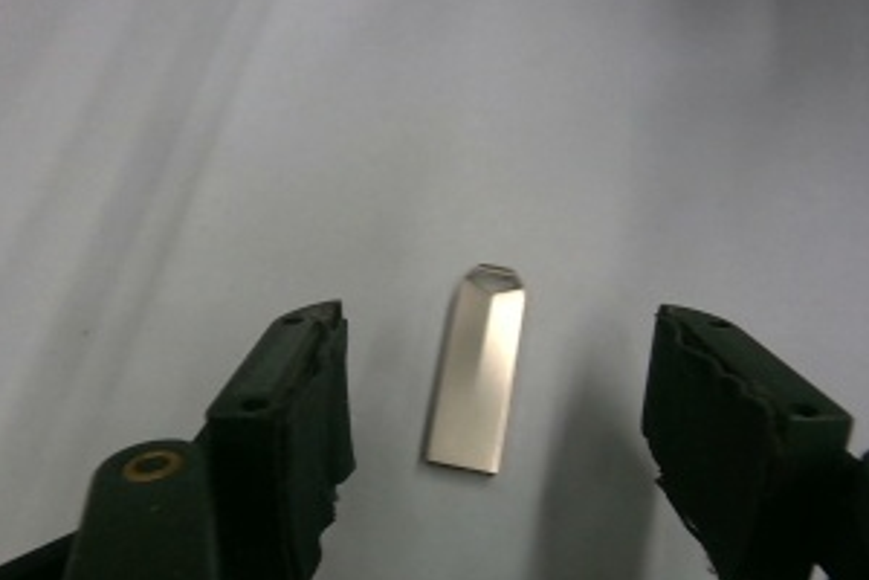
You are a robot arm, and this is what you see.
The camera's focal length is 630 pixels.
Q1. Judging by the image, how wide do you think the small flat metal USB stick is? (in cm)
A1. 1.4

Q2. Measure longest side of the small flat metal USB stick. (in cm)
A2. 4.0

